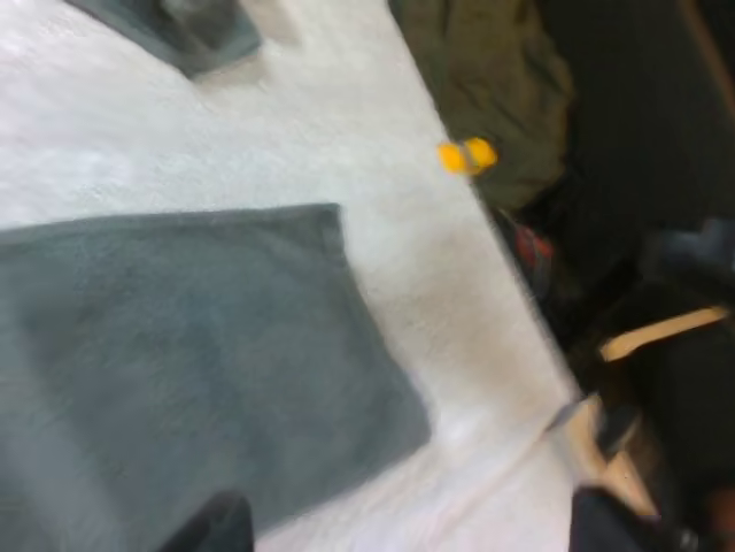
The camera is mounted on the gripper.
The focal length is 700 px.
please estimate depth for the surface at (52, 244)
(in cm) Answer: 28.9
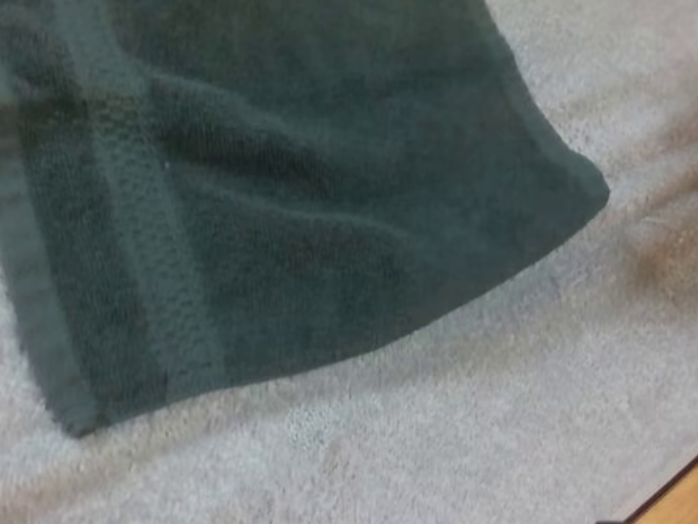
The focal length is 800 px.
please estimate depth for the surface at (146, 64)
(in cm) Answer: 35.0
